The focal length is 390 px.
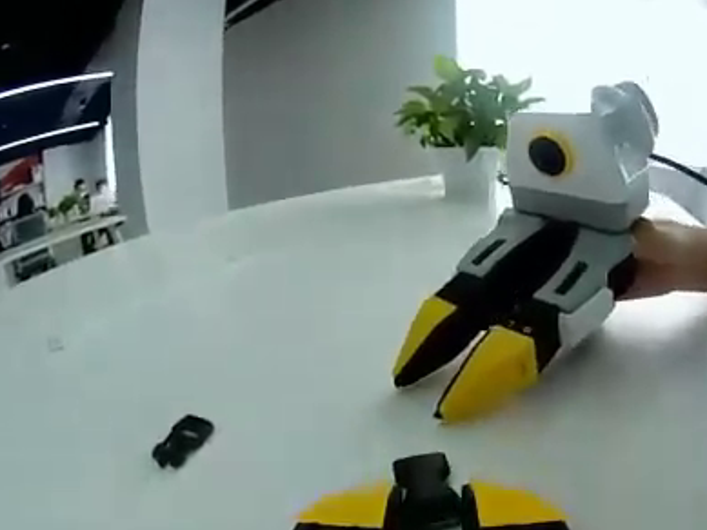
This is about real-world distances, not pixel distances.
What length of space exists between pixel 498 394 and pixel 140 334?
268 mm

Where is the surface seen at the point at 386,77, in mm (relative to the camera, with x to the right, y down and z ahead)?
(217, -1565, 2916)

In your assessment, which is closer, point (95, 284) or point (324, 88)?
point (95, 284)

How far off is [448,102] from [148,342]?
88.0 centimetres

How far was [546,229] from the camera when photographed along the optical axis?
0.639ft

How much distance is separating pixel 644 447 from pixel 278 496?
0.497 feet

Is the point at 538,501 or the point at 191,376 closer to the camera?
the point at 538,501

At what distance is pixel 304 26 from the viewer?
10.579 feet

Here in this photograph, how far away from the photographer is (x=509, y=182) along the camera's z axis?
0.206 metres

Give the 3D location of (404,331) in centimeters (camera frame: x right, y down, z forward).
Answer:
(3.3, 4.3, 24.4)

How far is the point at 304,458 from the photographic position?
0.143 m

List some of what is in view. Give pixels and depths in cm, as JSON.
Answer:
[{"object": "potted plant", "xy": [460, 115], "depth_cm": 87.8}]

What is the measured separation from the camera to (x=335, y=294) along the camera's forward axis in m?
0.319

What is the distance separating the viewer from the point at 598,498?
97 millimetres

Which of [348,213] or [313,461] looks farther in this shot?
[348,213]

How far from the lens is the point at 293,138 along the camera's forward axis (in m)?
3.606

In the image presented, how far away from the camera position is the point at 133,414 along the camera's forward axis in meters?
0.175

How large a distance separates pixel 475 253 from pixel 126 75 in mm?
3803
